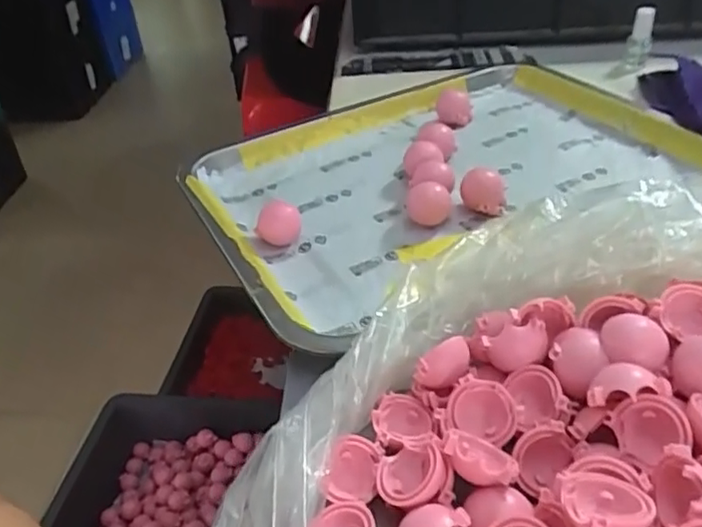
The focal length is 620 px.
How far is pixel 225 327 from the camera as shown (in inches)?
52.35

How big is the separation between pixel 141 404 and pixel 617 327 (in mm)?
889

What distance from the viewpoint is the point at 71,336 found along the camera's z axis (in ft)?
6.904

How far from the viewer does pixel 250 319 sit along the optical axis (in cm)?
132.5

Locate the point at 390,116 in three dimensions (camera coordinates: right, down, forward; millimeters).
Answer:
(34, -129, 544)

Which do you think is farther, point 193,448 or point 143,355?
point 143,355

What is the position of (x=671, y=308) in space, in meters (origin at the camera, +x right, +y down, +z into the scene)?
(0.147, 0.021, 0.285)

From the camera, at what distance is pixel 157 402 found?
100.8cm

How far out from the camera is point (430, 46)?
27.41 inches

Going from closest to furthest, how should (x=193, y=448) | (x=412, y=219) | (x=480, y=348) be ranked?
(x=480, y=348) → (x=412, y=219) → (x=193, y=448)

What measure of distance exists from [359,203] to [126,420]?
74.3cm

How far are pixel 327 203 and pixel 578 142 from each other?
21.1 cm

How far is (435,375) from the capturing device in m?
0.285

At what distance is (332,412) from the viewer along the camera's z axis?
0.880ft

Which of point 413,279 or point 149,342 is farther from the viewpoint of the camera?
point 149,342

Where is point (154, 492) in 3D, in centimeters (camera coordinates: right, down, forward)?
(-29.6, 34.5, 93.7)

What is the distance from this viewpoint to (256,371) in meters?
1.315

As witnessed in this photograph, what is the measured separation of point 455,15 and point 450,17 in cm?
1.6

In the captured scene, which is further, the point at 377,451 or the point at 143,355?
the point at 143,355

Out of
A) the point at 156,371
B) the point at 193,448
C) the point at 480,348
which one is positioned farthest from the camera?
the point at 156,371

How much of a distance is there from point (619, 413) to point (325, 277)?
0.193 meters

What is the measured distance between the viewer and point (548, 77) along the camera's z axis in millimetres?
554

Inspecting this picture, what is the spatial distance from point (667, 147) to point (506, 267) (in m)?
0.249
